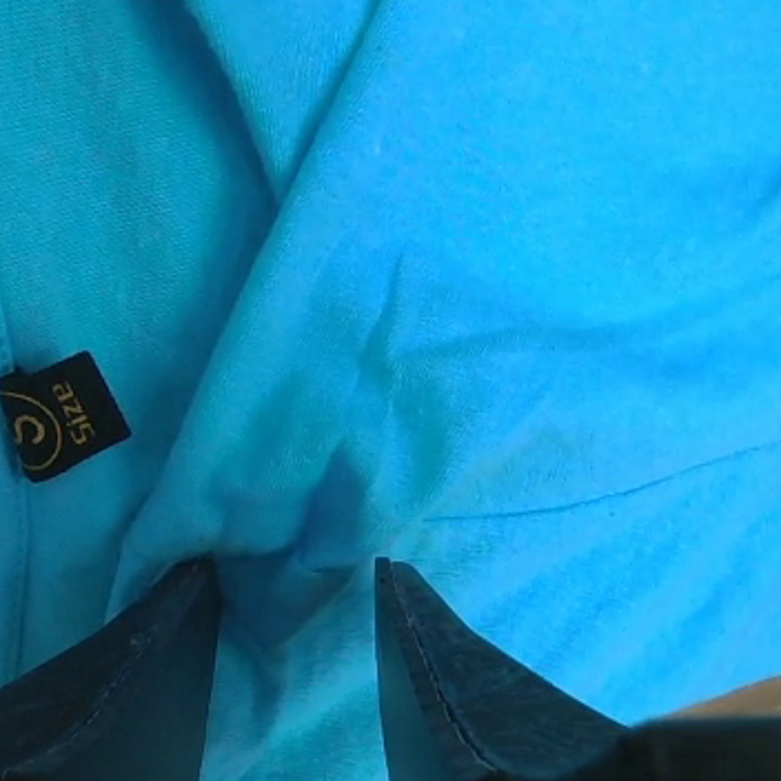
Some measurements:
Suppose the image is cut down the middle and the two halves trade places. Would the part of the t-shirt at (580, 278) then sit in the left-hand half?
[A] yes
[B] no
A
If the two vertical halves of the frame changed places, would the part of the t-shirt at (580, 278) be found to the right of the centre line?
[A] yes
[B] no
B
